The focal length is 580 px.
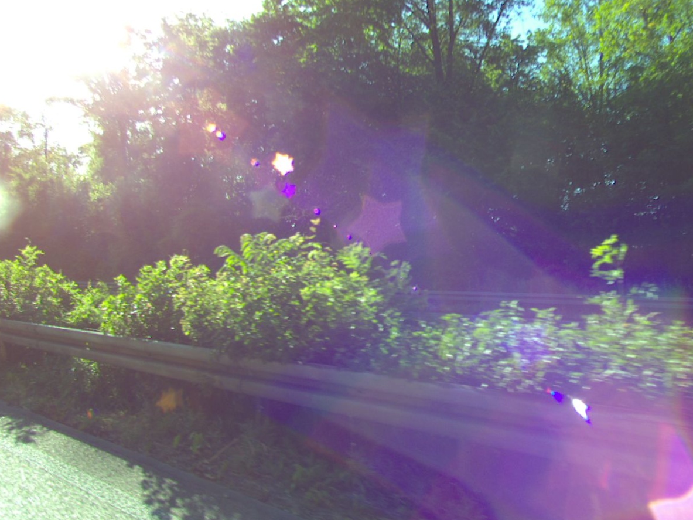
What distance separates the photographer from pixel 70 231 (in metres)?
44.9

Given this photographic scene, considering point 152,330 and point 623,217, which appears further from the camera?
point 623,217

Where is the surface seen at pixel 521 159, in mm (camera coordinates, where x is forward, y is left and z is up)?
(20188, -6134, 3441)

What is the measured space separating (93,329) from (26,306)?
1.19 meters

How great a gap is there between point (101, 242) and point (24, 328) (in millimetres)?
36710

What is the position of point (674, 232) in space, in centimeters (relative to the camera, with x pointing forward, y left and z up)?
(1860, -1076, 87)

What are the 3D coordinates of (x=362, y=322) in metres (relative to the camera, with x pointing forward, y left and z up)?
(5.17, -0.14, -0.54)

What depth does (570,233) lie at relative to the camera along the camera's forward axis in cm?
2167

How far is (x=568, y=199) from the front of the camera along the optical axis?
2267 centimetres

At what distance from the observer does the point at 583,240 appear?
68.1 feet

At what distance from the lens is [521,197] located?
22548 millimetres

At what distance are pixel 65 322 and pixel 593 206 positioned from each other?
17843 mm

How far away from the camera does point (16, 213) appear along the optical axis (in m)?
48.1

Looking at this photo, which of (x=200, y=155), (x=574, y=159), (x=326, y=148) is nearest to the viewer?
(x=326, y=148)

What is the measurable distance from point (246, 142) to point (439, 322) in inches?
1903

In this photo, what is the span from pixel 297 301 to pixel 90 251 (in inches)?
1657

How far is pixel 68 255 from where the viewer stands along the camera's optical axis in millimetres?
44833

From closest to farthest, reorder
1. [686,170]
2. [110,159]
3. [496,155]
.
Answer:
[686,170]
[496,155]
[110,159]

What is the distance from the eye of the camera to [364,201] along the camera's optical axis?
2591cm

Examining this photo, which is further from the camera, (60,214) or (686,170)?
(60,214)

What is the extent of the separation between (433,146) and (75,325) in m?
16.3

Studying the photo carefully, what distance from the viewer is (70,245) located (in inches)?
1770

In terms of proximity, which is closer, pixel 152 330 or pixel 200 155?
pixel 152 330
